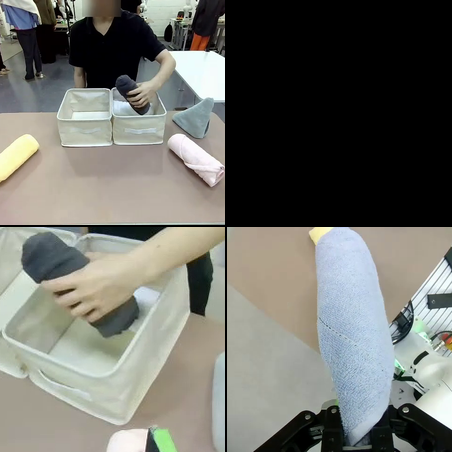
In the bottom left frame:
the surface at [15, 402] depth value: 26 in
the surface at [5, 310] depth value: 32 in
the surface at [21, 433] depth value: 24 in
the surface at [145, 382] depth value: 24 in
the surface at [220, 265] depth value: 80 in
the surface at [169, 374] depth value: 25 in
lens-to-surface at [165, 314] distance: 23 in
